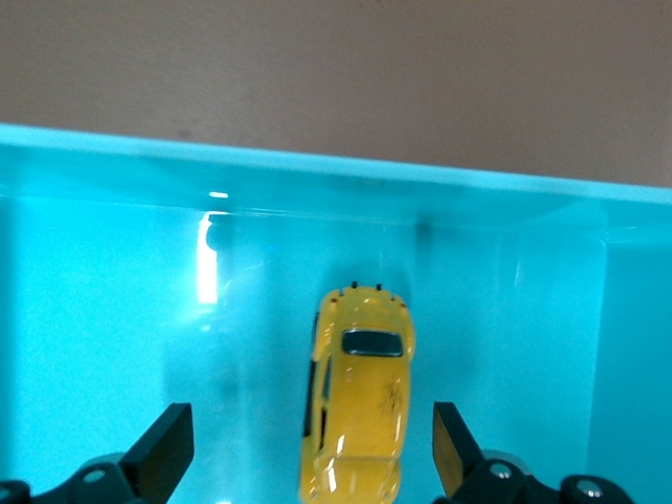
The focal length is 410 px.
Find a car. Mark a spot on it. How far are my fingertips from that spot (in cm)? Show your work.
Where the fingertips would meet: at (313, 410), depth ≈ 16.4 cm
Car: at (357, 404), depth ≈ 15.4 cm
Forward = object depth - fingertip depth = 15.4 - 16.4 = -1.0 cm
Right of the fingertips ≈ 1.7 cm
Down from the fingertips ≈ -0.6 cm
Straight-line distance = √(forward² + right² + down²) = √((-1.0)² + 1.7² + (-0.6)²) = 2.1 cm
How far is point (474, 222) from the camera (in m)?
0.18
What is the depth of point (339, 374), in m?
0.15
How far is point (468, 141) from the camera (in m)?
0.19
